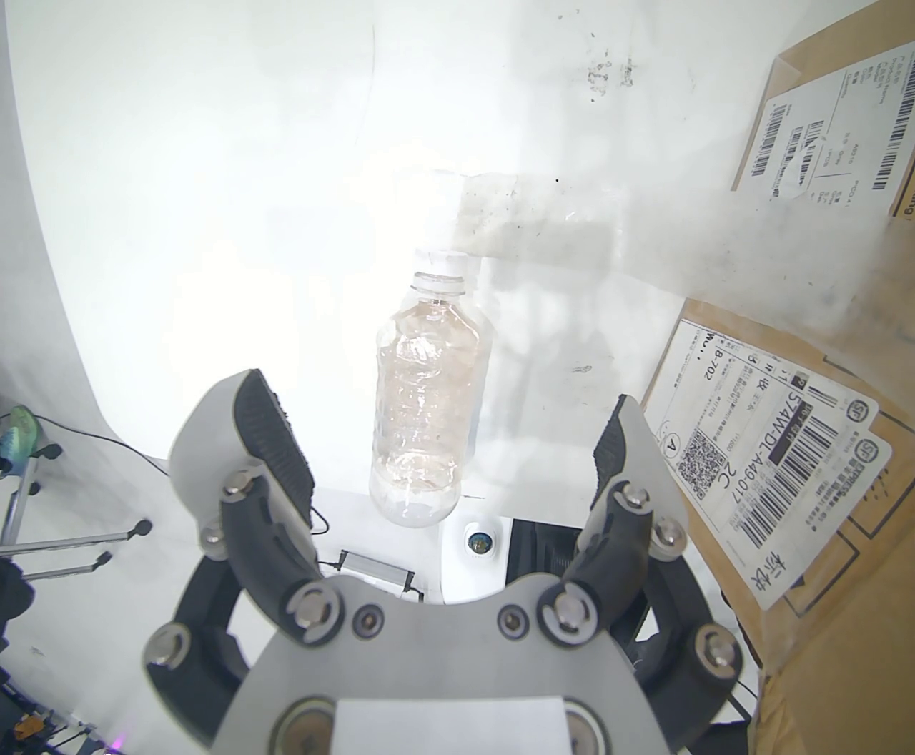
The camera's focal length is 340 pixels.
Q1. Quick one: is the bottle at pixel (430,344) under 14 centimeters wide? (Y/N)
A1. Y

